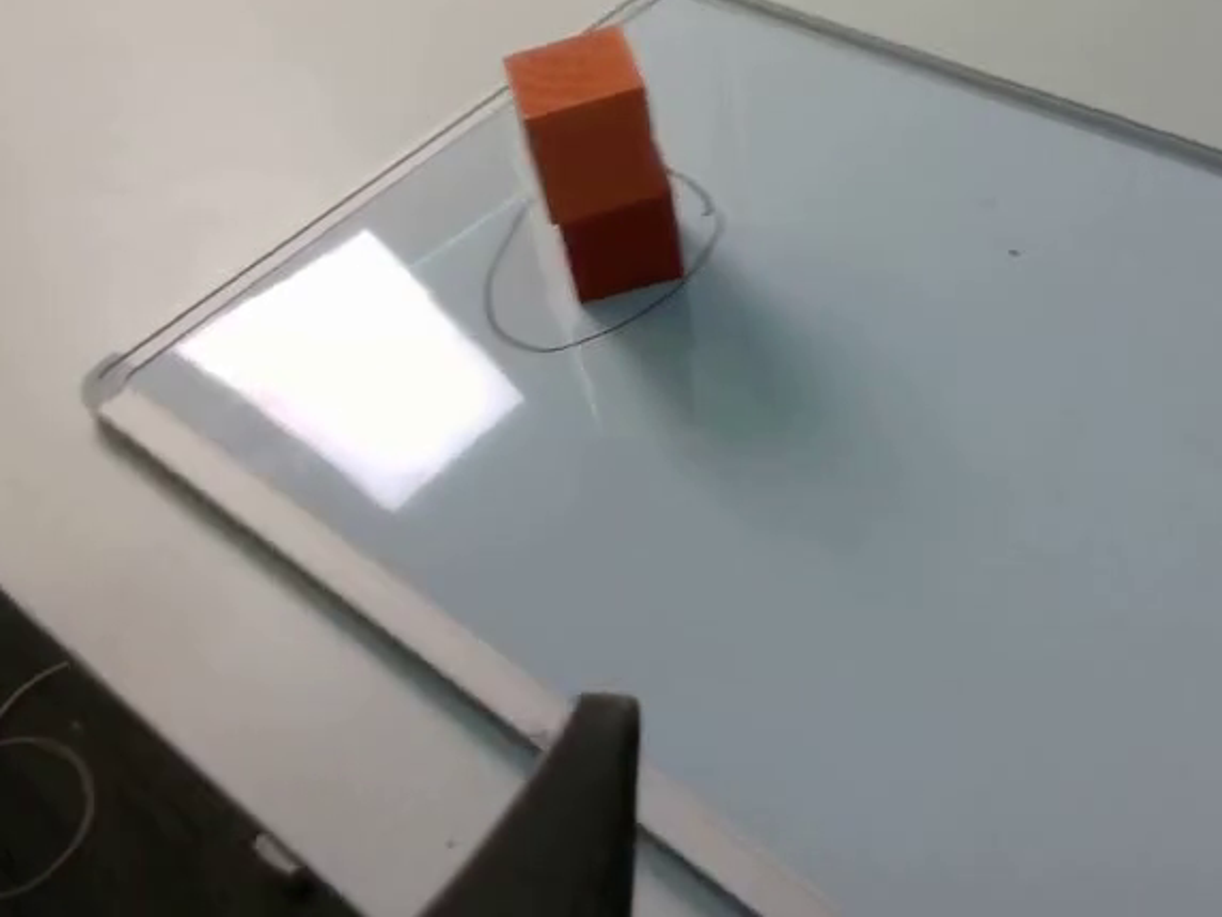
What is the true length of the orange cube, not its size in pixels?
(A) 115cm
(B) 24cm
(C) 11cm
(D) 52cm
C
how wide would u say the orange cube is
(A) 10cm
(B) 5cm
B
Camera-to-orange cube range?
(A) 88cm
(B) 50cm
B
